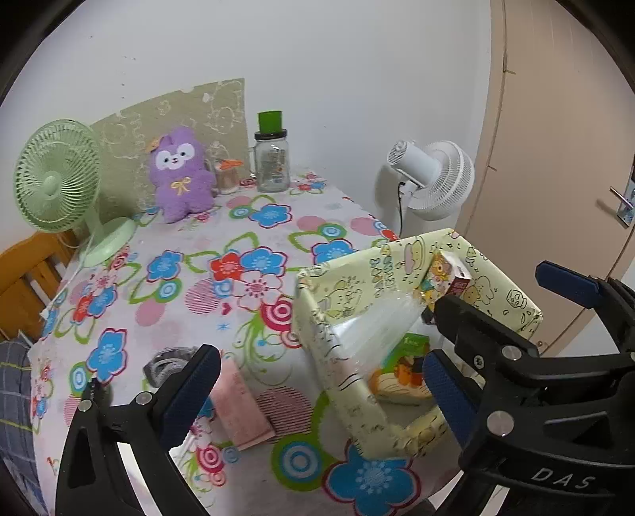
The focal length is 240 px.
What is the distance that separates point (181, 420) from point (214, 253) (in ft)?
1.121

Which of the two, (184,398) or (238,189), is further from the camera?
(238,189)

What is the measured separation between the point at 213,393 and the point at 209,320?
10.2 cm

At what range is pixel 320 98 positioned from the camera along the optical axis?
54.6 centimetres

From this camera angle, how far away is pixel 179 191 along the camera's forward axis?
0.425 meters

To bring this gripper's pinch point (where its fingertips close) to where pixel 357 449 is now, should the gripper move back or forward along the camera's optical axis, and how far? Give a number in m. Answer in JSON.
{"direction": "forward", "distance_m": 0.033}

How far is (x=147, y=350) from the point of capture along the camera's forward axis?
0.788 feet

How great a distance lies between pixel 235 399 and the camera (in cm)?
20.1

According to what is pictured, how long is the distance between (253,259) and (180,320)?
142 millimetres

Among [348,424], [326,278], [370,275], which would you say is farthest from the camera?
[370,275]

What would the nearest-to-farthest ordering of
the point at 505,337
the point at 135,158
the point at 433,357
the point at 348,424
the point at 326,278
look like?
the point at 505,337 → the point at 433,357 → the point at 348,424 → the point at 326,278 → the point at 135,158

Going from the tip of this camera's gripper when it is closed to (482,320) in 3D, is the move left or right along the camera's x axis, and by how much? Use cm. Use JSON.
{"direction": "right", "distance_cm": 6.1}

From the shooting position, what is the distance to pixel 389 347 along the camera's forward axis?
21.9cm

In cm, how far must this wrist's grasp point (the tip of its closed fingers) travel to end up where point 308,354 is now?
13.1

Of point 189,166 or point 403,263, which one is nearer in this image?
point 403,263

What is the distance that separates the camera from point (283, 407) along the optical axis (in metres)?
0.208

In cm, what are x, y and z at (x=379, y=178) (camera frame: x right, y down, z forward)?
(21.5, -36.1, 82.2)

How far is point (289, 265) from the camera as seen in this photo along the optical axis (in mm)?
353

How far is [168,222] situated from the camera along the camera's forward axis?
0.448m

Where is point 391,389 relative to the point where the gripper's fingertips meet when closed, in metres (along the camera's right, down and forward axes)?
(0.061, 0.060, 0.055)

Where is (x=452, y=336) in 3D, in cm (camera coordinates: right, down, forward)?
(5.7, 2.5, 9.2)

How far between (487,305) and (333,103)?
0.651 metres

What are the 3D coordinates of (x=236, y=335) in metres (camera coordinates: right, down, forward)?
(-0.097, 0.068, 0.266)

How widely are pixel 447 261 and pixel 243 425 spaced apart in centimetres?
26.3

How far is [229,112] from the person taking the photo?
476 millimetres

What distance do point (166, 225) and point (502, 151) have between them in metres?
1.285

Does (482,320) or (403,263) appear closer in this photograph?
(482,320)
